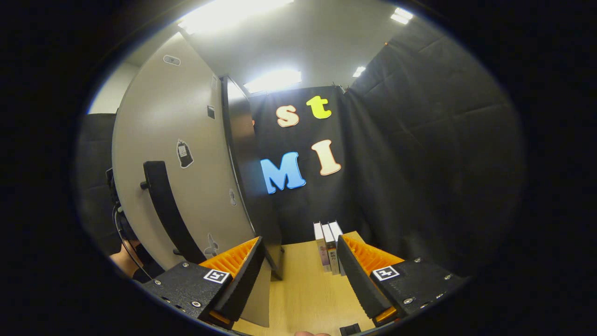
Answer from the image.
<question>Is the camera more than 23 centimetres away from the surface at (397, 85)?
[A] Yes
[B] No</question>
<answer>A</answer>
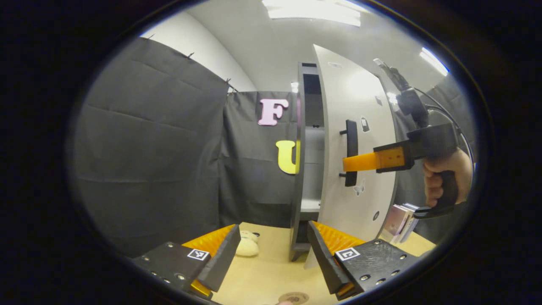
<question>Is the camera more than 15 centimetres away from the surface at (332, 238)?
[A] No
[B] Yes</question>
<answer>A</answer>
